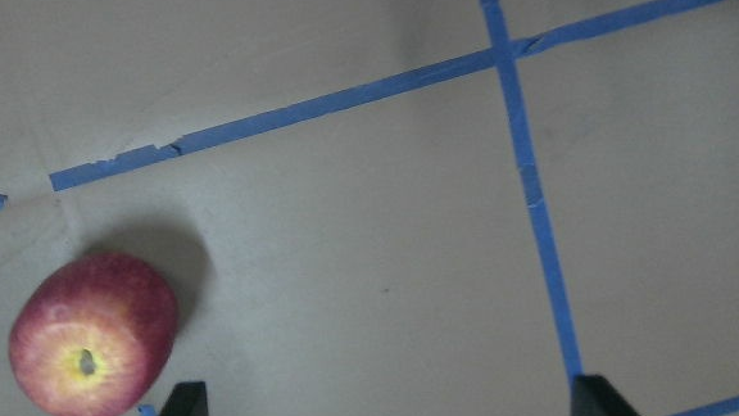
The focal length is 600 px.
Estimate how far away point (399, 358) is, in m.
0.342
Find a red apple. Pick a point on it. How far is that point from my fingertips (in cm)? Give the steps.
Where the fingertips would meet: pixel (385, 390), depth ≈ 16.0 cm
Red apple: pixel (95, 330), depth ≈ 26.8 cm
Forward = object depth - fingertip depth = 26.8 - 16.0 = 10.8 cm
Right of the fingertips ≈ -12.2 cm
Down from the fingertips ≈ 1.2 cm
Straight-line distance = sqrt(forward^2 + right^2 + down^2) = sqrt(10.8^2 + (-12.2)^2 + 1.2^2) = 16.3 cm
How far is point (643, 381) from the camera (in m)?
0.350
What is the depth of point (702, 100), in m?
0.318
